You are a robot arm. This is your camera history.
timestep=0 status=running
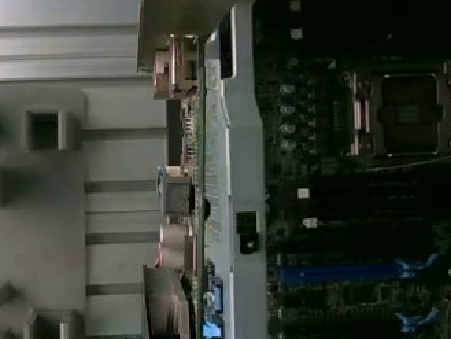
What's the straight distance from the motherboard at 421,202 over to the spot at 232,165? 226 millimeters
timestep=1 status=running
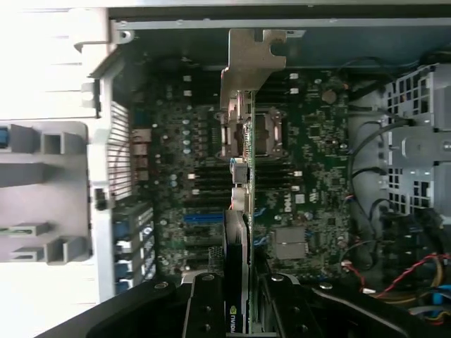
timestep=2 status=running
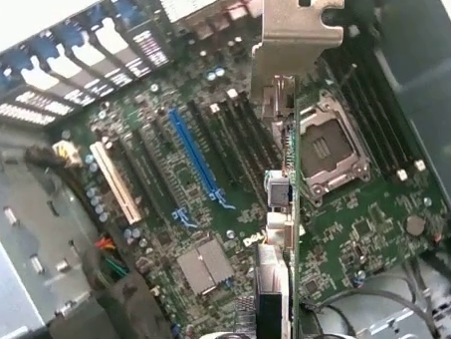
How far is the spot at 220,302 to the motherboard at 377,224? 179 millimeters
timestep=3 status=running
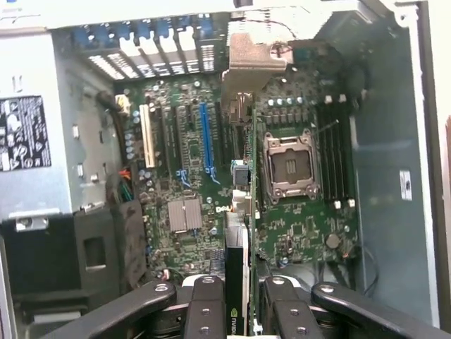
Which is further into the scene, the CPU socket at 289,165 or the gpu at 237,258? the CPU socket
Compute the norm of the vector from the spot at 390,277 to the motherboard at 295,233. 127 millimeters
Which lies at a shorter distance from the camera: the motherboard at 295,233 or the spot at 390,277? the spot at 390,277
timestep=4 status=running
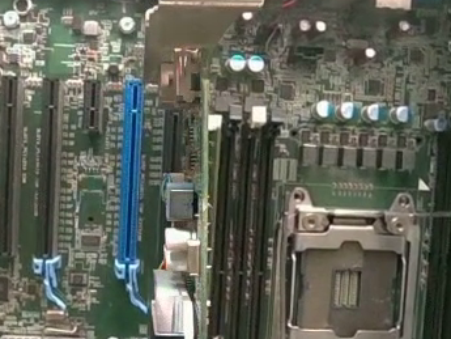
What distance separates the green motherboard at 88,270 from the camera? 257 millimeters
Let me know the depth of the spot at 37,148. 251 millimeters
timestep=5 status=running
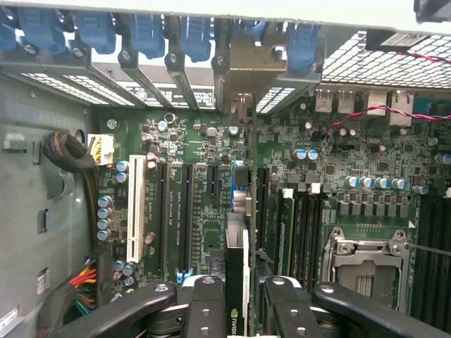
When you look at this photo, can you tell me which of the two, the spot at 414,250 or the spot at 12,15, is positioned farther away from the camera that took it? the spot at 414,250
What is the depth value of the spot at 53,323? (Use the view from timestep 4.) 253 millimeters
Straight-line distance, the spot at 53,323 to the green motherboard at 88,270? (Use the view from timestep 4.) 33 millimeters
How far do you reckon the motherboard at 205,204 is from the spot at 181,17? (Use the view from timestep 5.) 157 millimeters
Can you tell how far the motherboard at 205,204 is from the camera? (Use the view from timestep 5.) 233 millimeters
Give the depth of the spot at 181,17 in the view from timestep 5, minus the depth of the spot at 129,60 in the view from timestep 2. -245 millimeters
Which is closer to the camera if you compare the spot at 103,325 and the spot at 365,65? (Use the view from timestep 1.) the spot at 103,325
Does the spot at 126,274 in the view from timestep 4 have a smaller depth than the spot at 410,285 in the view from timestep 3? yes
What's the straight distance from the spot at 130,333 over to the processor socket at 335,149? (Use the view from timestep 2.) 250 millimeters
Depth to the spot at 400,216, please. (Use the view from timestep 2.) 388 millimeters
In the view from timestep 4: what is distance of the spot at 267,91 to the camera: 272 millimeters
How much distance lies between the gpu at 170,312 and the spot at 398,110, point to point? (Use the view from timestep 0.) 325 millimeters
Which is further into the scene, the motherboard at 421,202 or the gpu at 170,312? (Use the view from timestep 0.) the motherboard
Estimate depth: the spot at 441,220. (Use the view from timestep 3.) 254 millimeters
